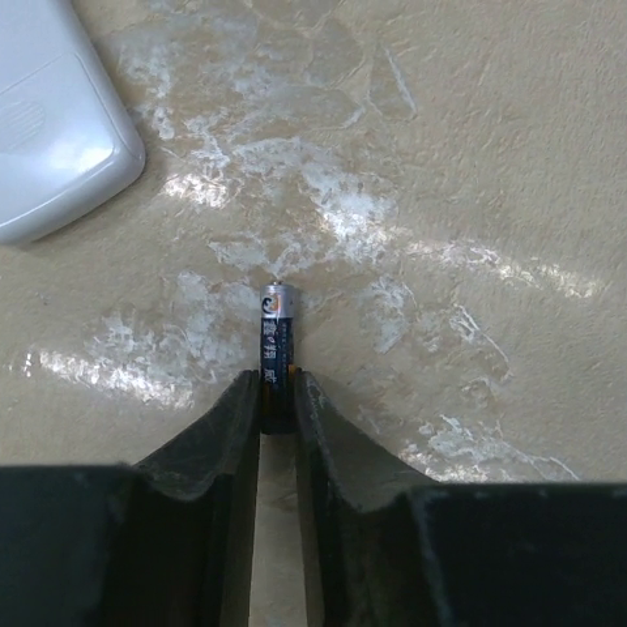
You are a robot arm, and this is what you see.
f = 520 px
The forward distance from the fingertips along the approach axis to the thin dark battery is 1.1 centimeters.
